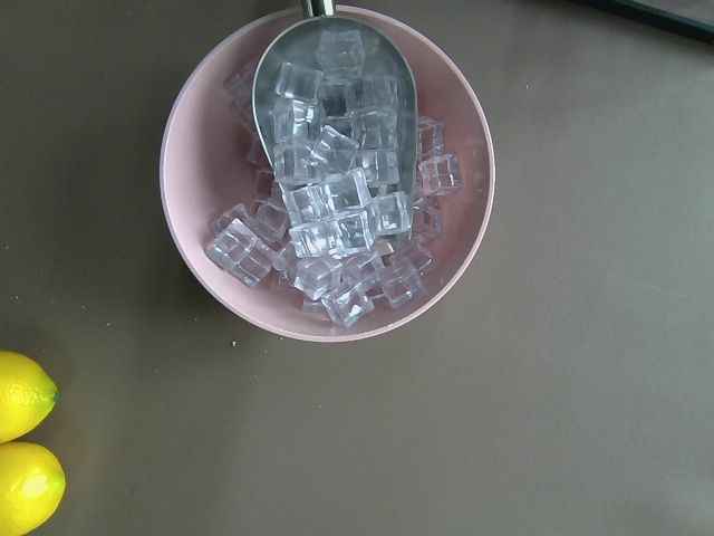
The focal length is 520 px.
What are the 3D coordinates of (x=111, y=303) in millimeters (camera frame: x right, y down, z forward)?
(-192, 29, 401)

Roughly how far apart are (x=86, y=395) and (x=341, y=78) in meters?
0.31

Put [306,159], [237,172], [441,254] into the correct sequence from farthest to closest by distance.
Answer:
[237,172]
[441,254]
[306,159]

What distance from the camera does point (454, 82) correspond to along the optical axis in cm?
30.8

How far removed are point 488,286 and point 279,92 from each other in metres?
0.21

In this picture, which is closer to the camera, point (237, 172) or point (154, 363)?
point (237, 172)

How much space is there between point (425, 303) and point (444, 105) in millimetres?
127

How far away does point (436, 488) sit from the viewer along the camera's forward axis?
0.41 metres

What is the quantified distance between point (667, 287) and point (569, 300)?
8.0cm

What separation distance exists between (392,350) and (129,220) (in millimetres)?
227

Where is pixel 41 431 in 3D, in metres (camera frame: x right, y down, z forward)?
(-0.247, 0.129, 0.402)

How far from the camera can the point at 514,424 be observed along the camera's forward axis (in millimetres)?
410

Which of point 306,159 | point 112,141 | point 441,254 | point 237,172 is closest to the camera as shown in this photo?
point 306,159

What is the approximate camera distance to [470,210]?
0.33m

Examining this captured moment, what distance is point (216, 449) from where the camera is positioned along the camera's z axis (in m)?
0.41

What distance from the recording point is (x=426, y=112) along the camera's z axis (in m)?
0.35

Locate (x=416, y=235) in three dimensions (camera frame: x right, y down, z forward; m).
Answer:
(0.040, -0.022, 0.358)

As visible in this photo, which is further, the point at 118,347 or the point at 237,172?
the point at 118,347

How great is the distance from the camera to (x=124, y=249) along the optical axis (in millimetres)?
400

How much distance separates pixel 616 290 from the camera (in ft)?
1.34

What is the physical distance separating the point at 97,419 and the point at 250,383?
0.401ft

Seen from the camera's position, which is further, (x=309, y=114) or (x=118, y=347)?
(x=118, y=347)

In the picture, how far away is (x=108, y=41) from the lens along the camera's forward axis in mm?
395
